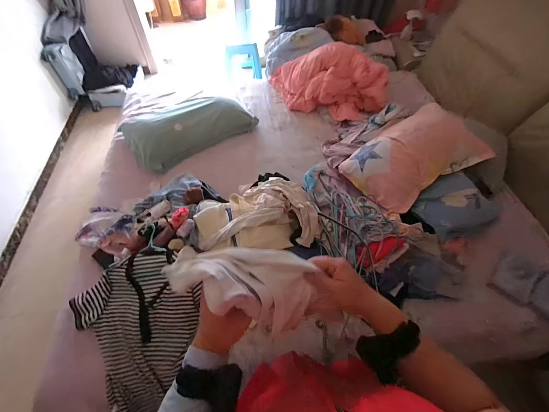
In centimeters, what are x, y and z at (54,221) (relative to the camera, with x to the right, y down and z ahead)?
(-161.8, 11.5, 194.2)

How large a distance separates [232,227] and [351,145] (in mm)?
830

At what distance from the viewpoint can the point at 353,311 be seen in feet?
1.507

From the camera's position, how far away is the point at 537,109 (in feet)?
4.665

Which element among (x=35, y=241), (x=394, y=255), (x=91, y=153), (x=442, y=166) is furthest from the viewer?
(x=91, y=153)

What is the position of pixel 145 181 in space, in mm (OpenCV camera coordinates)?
(-690, -132, 1412)

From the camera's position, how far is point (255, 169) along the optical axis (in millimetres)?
1425

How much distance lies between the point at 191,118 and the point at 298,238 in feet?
3.055

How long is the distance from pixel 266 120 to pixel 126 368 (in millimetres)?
1447

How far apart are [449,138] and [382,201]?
0.413 metres

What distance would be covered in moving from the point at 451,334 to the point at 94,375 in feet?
5.178

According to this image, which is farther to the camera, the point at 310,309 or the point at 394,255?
the point at 394,255

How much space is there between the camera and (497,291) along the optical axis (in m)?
1.186

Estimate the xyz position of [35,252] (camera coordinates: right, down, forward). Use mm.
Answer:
(-1628, 316, 1795)

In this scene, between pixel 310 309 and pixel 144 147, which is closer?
pixel 310 309

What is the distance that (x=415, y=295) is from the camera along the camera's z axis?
113.6 centimetres

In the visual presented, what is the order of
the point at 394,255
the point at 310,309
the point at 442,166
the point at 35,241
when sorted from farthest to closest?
the point at 35,241, the point at 442,166, the point at 394,255, the point at 310,309

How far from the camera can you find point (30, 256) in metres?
1.763

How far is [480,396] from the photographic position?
3.550ft

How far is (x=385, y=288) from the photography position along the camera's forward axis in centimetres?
108.7

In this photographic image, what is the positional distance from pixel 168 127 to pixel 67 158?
128.2 centimetres

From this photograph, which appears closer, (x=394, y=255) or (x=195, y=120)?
(x=394, y=255)

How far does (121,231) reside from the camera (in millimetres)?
1165
